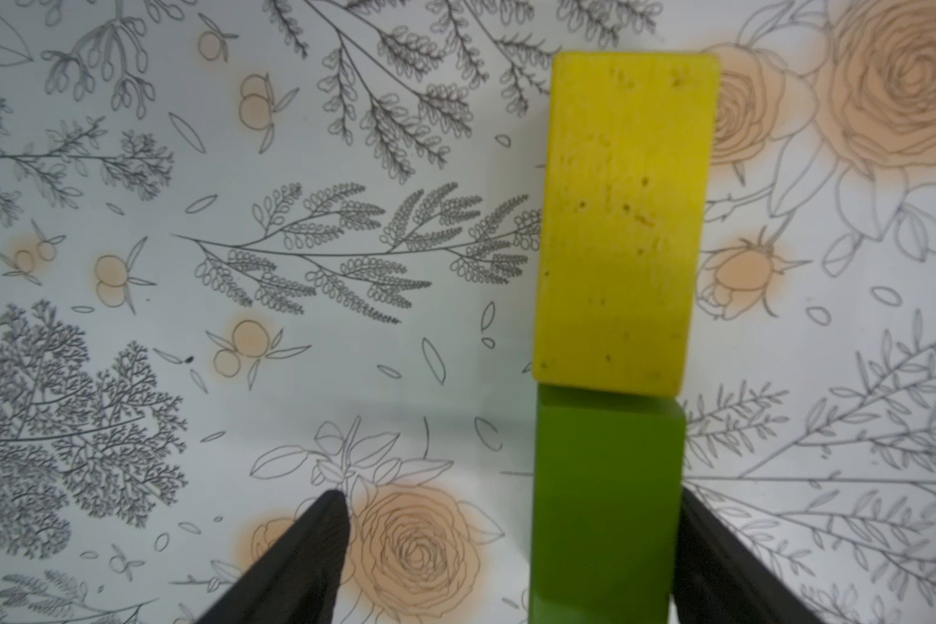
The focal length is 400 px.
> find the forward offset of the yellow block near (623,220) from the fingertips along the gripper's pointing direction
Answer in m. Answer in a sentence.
Projected onto the approach axis, the distance from the fingertips to the yellow block near (623,220) comes to 0.009 m.
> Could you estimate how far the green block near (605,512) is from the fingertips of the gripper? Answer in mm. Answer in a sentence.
The straight-line distance between the gripper tips and the green block near (605,512) is 26 mm.
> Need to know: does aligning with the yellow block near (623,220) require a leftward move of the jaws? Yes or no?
no
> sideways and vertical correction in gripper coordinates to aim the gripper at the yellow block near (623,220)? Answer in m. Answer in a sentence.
To center the yellow block near (623,220) on the tool axis, the gripper moves 0.023 m to the right and 0.063 m up.
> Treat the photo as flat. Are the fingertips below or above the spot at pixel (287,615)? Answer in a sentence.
The fingertips appear above the spot at pixel (287,615) in the photo.
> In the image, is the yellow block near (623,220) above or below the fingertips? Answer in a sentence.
The yellow block near (623,220) appears above the fingertips in the image.
